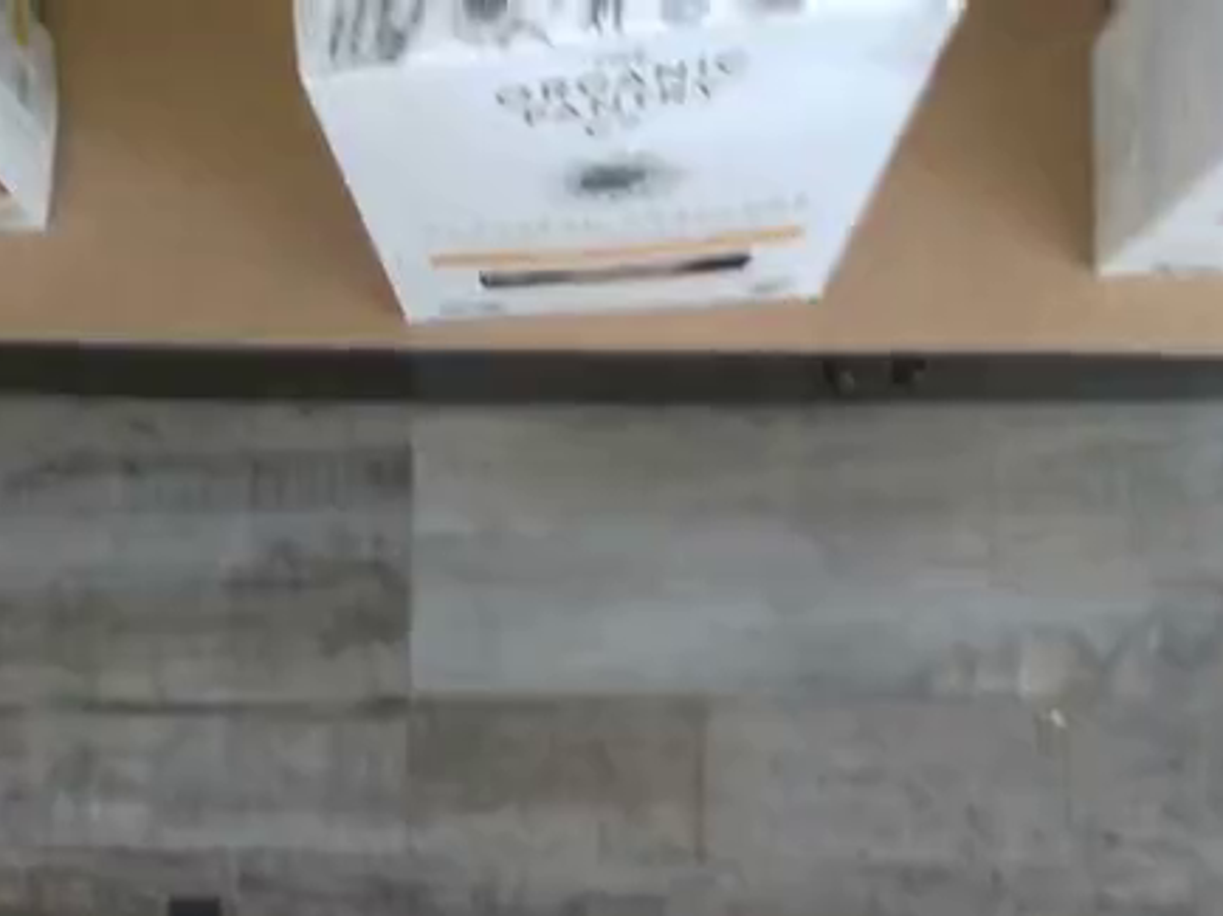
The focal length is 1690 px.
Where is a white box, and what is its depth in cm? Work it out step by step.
Location: (548, 156)
Endpoints: (339, 160), (889, 160)
Apparent size = 889 - 339 = 550 px
Actual size ≈ 12.3 cm
Distance from the camera = focal length × actual size / apparent size = 1690 × 12.3 / 550 = 37.8 cm
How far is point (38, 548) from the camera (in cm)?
58.0
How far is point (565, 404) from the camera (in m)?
0.563
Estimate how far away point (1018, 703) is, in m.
0.543
